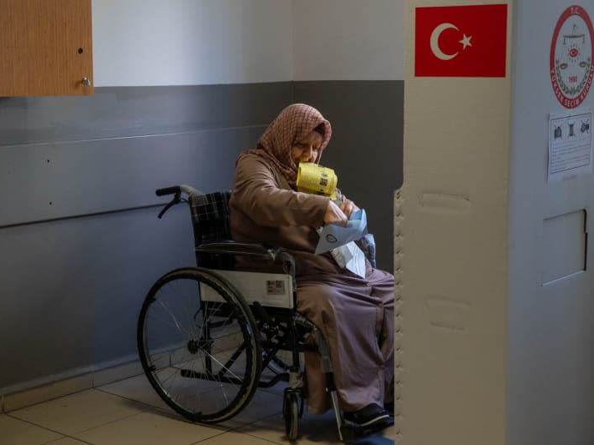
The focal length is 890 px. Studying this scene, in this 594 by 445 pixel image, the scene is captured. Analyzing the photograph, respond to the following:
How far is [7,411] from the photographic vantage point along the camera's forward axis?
11.2ft

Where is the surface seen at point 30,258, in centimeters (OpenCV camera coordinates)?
(-104, 14, 344)

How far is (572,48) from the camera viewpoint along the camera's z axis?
6.25 feet

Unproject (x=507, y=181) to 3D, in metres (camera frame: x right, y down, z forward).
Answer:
(0.41, -0.08, 1.74)

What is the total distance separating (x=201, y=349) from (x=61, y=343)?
709 millimetres

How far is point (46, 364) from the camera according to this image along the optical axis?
356 cm

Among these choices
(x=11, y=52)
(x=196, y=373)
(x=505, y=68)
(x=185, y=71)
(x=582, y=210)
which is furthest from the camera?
(x=185, y=71)

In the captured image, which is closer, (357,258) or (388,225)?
(357,258)

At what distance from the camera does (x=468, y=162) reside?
69.9 inches

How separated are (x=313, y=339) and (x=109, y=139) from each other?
50.2 inches

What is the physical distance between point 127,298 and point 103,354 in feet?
0.85

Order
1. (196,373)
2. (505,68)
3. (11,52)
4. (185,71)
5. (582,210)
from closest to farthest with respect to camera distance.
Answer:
(505,68)
(582,210)
(11,52)
(196,373)
(185,71)

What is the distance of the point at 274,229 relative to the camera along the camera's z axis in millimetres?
3234

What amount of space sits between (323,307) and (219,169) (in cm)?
133

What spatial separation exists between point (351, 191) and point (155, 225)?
1.00 metres

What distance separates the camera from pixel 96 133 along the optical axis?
3618mm

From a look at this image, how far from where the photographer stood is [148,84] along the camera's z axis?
149 inches

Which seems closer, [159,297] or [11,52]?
[11,52]

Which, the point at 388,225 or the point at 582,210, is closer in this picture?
the point at 582,210

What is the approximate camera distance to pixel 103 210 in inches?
144

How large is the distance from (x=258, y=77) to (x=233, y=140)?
36 centimetres

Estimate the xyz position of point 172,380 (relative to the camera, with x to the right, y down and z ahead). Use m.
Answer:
(-0.53, 0.67, 3.77)

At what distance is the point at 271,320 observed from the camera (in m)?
3.10
